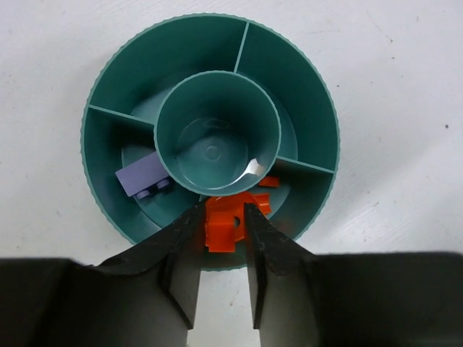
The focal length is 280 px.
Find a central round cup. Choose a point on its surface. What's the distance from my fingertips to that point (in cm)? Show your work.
Where the fingertips would meet: at (222, 208), depth ~ 14.9 cm
Central round cup: at (218, 129), depth ~ 21.0 cm
Ahead = object depth - fingertip depth = 21.0 - 14.9 = 6.1 cm
Right of the fingertips ~ -0.6 cm
Down from the fingertips ~ -5.2 cm
Total distance = sqrt(ahead**2 + right**2 + down**2) = sqrt(6.1**2 + (-0.6)**2 + (-5.2)**2) = 8.0 cm
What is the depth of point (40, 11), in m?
0.241
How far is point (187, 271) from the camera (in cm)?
9.9
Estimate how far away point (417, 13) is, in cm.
28.1
